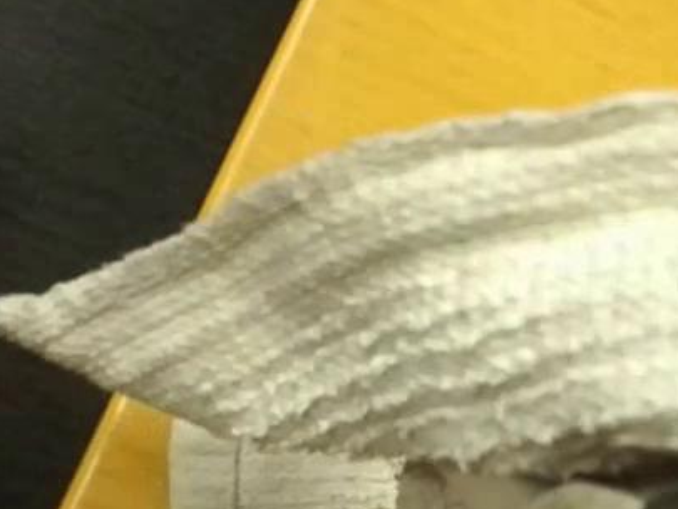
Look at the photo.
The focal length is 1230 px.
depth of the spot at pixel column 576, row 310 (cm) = 14.9
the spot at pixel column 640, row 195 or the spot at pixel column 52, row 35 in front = spot at pixel column 640, row 195
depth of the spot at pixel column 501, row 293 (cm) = 15.2
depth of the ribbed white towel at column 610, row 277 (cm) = 14.9
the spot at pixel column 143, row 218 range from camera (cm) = 103.2
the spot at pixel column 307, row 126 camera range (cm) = 30.5
